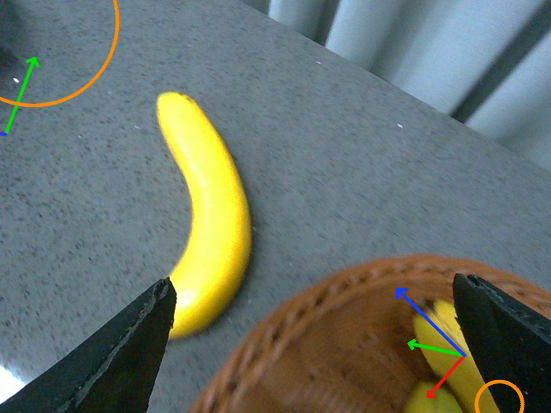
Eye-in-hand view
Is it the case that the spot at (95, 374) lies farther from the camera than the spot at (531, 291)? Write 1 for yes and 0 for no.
0
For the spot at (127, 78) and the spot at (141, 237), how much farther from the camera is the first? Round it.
By about 7 cm.
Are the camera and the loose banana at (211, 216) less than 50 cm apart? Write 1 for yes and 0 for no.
1
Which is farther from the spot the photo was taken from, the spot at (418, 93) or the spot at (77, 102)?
Looks like the spot at (418, 93).
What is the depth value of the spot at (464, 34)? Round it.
It's 30 cm away.
